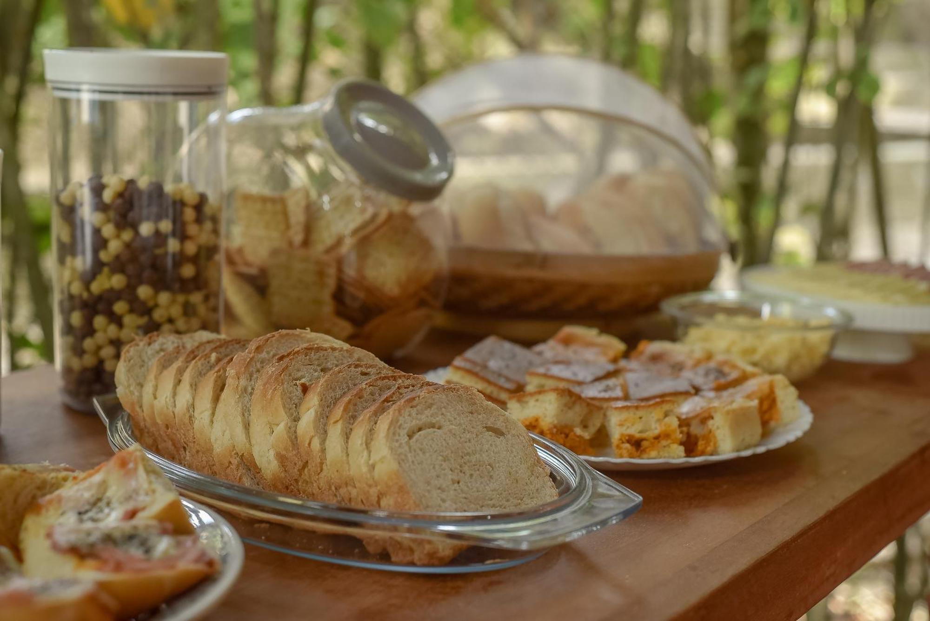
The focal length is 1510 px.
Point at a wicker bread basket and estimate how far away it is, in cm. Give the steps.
Position in the image: (569, 282)
Edge pixels: (450, 285), (712, 278)
Span in the image = √((712 - 450)² + (285 - 278)²) = 262 px
Real span ≈ 24.8 cm
Depth = focal length · real span / span in the image = 1510 · 24.8 / 262 = 142.9 cm
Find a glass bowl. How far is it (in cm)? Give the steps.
Position in the image: (369, 524)
Edge pixels: (112, 446), (637, 510)
Span in the image = √((637 - 112)² + (510 - 446)²) = 529 px
Real span ≈ 31.1 cm
Depth = focal length · real span / span in the image = 1510 · 31.1 / 529 = 88.8 cm
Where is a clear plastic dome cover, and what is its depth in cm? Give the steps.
Position in the image: (570, 161)
Edge pixels: (414, 99), (712, 217)
Span in the image = √((712 - 414)² + (217 - 99)²) = 321 px
Real span ≈ 33.5 cm
Depth = focal length · real span / span in the image = 1510 · 33.5 / 321 = 157.6 cm
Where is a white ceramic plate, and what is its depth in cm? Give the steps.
Position in the image: (674, 464)
Edge pixels: (426, 377), (800, 436)
Span in the image = √((800 - 426)² + (436 - 377)²) = 379 px
Real span ≈ 27.5 cm
Depth = focal length · real span / span in the image = 1510 · 27.5 / 379 = 109.6 cm
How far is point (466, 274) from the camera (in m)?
1.42
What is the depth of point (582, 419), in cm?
109.5
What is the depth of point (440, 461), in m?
0.90
